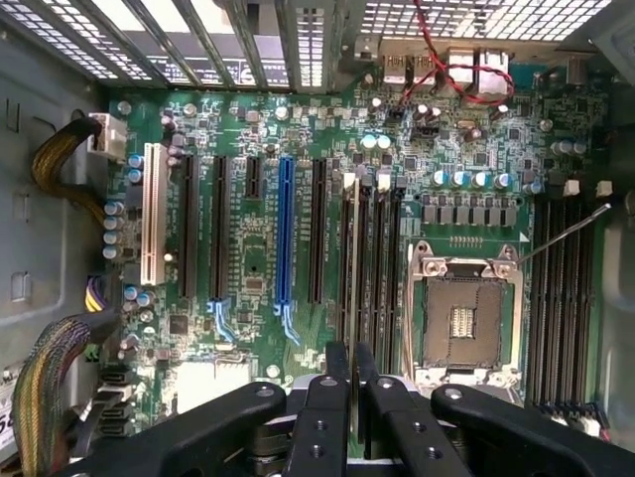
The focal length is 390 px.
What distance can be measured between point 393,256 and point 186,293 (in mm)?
130

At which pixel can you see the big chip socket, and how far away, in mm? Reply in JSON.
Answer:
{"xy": [462, 319], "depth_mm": 249}

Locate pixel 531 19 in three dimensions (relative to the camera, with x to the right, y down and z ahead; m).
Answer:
(0.105, -0.110, 0.190)

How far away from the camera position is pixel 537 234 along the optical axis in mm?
246

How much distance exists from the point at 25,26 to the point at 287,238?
160mm

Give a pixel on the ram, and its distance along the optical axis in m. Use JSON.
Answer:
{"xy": [355, 248], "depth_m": 0.246}

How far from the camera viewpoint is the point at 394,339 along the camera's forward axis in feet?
0.813

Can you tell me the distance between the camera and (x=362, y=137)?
0.247 metres

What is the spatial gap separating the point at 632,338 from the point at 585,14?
0.183 meters

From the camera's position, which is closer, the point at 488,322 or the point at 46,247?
the point at 46,247

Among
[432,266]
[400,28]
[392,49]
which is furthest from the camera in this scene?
[432,266]

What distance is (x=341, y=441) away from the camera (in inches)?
3.14

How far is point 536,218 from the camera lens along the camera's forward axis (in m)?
0.248

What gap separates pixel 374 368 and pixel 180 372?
0.527ft

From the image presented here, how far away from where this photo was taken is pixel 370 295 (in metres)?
0.246

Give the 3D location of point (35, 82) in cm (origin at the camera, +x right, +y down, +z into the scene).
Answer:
(-14.0, -7.9, 19.2)

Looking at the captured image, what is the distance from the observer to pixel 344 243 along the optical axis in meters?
0.247

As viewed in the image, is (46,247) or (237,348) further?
(237,348)

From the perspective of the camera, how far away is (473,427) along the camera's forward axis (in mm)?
93
